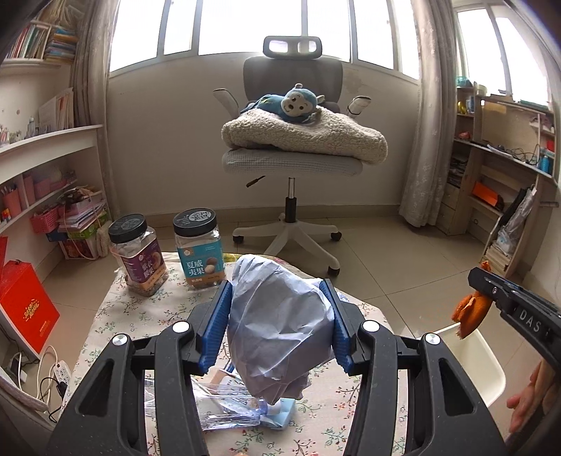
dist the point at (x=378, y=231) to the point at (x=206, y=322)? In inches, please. 53.8 in.
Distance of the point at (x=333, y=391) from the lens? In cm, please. 25.3 cm.
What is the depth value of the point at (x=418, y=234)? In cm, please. 123.8 cm.
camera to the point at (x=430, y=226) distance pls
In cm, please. 135.2 cm.
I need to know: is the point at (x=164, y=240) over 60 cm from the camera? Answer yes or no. Yes.
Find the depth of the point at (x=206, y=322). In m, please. 0.079 m.
